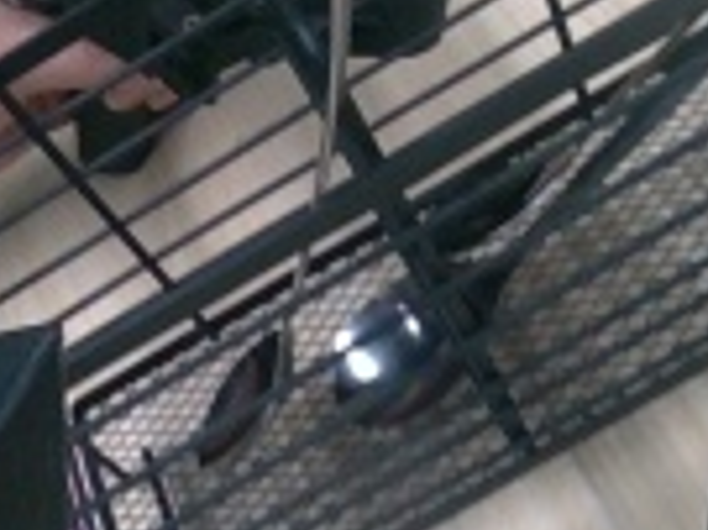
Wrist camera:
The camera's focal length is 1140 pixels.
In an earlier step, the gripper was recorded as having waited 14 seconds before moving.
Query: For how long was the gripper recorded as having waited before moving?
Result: The gripper was recorded as having waited 14 seconds.
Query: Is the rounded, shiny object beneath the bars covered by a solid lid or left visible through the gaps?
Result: It is left visible through the gaps between the bars.
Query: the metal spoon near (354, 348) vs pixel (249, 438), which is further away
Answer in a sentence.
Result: It would be pixel (249, 438).
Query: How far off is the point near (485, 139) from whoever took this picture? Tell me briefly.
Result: Estimated at 6.7 inches.
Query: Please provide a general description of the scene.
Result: The photo shows a dark wire rack viewed at an angle, with a mesh-patterned surface beneath its bars. A shiny, rounded object and other dark, curved items are visible through the bars. A pale surface extends beyond the rack, and what appears to be part of a person's skin is visible at the upper left.
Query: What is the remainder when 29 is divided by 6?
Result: The remainder is 5.
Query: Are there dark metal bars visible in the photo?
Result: Yes, there are.
